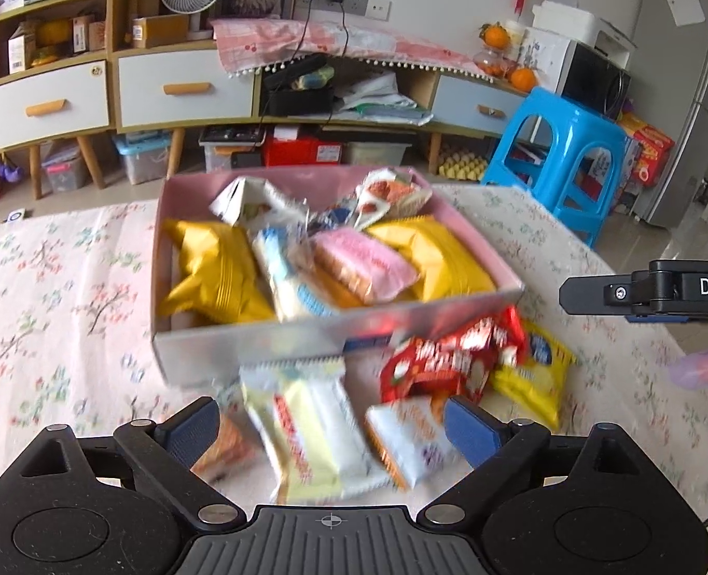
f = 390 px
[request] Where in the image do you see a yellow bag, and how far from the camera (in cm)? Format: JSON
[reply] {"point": [213, 277], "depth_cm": 22}
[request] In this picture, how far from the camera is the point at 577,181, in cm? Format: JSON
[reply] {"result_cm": 146}
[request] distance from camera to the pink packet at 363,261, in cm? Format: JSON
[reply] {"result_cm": 27}
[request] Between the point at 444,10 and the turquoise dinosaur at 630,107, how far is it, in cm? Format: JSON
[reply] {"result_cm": null}
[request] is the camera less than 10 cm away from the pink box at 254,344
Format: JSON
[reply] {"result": false}
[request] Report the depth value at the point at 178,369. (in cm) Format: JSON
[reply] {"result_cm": 20}
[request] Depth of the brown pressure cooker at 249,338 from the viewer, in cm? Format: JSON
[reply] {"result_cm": null}
